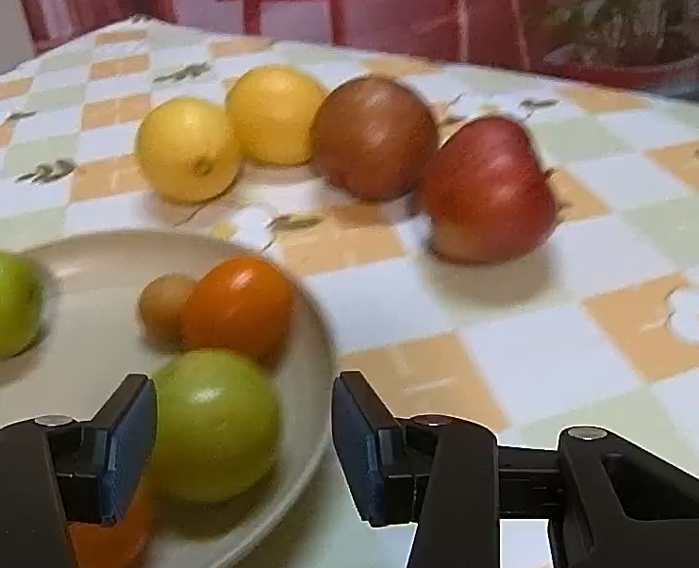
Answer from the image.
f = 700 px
**Question:** What's the distance from my viewpoint to point (242, 539)? Give it in millimeters.
**Answer:** 191

**Question:** I want to know how far point (447, 182) is from the camera. Give it in millimeters.
**Answer:** 291

**Question:** How far away does point (526, 436) sit from the point where this was shot? Give it in millimeters.
**Answer:** 235

**Question:** Give me the depth of point (341, 112). Give it in millimeters.
**Answer:** 344

**Question:** Of point (358, 326) and point (463, 559), which sits deeper in the scene?
**Answer:** point (358, 326)

**Question:** In this picture, how far from the camera is point (450, 26)? Give it in millimeters.
**Answer:** 1017

**Question:** Roughly how far is point (450, 26) from point (242, 539) in the actual scene? Give it in millimeters.
**Answer:** 963

